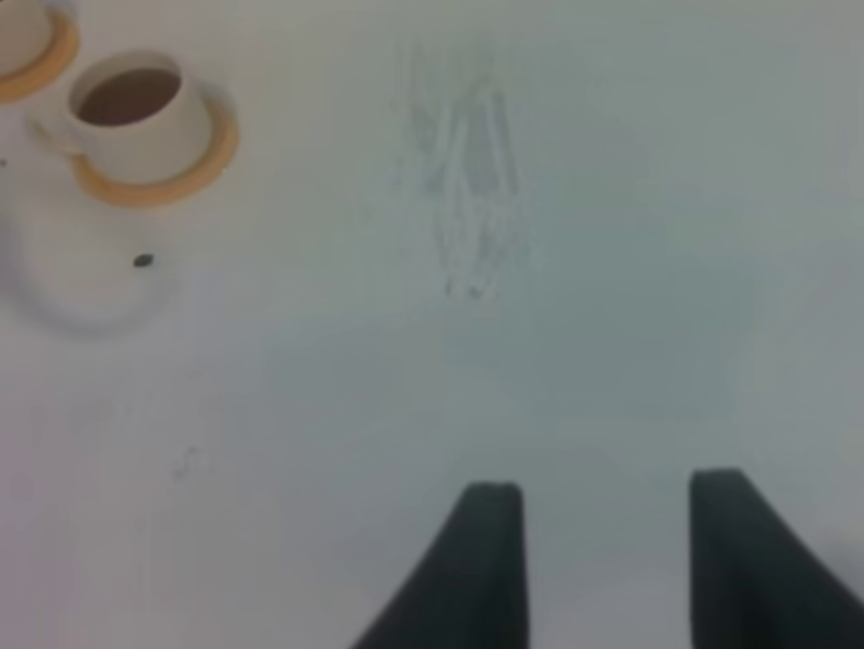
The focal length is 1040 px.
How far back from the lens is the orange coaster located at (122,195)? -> 470 mm
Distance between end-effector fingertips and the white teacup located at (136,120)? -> 418 mm
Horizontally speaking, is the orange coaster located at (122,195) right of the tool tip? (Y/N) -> N
